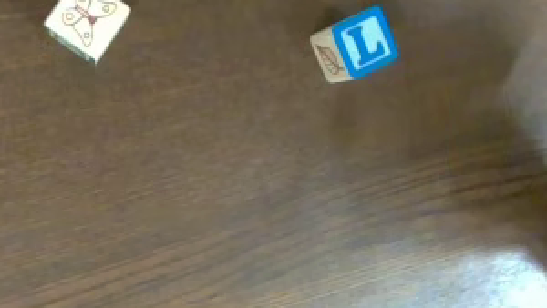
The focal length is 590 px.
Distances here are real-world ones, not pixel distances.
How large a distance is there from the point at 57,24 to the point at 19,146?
0.228 feet

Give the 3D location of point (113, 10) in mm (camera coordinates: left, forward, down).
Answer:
(77, 277, -69)

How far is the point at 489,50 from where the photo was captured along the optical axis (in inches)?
14.88

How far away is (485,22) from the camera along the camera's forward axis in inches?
14.81

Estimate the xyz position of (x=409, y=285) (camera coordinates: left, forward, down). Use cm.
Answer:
(-8.1, 36.7, 7.9)

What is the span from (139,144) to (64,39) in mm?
70

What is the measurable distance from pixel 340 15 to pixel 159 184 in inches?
5.58

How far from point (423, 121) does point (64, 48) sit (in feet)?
0.69

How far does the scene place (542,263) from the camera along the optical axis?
39.6 cm

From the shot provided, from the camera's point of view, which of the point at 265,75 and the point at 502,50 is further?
the point at 502,50

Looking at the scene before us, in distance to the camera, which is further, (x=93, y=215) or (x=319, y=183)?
(x=319, y=183)

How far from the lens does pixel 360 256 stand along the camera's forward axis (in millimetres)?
357

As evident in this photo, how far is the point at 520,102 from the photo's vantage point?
38.6 cm

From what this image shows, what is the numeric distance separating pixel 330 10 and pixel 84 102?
0.15 m

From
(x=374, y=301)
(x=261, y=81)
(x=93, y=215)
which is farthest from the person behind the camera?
(x=374, y=301)

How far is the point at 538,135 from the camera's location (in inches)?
15.41

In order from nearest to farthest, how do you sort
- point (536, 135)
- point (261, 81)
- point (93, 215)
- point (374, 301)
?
point (93, 215) → point (261, 81) → point (374, 301) → point (536, 135)

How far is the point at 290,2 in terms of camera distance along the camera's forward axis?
0.34 metres

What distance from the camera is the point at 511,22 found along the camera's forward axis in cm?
38.2

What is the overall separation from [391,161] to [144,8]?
168 mm

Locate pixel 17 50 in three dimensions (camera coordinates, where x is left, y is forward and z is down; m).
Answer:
(0.132, 0.293, -0.054)

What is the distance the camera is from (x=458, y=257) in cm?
37.7

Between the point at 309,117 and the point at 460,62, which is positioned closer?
the point at 309,117
